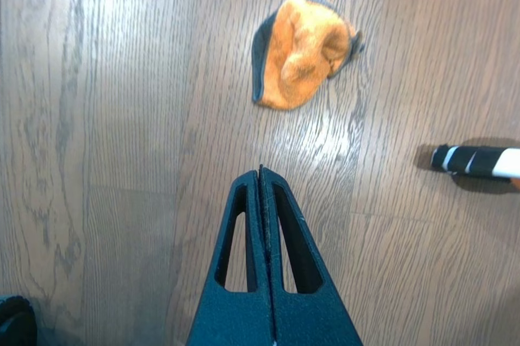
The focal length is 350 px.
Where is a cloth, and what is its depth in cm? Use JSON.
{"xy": [307, 42], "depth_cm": 42.7}
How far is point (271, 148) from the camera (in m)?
0.50
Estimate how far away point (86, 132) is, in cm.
50.2
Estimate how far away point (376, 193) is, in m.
0.52
